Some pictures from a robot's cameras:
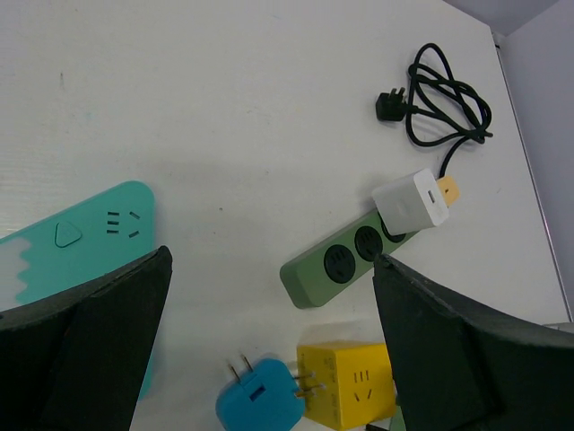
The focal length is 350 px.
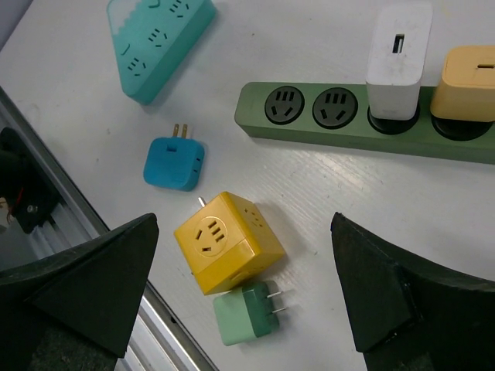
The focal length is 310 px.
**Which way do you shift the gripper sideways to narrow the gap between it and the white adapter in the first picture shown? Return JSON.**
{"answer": "right"}

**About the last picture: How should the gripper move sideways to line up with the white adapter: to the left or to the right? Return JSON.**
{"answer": "right"}

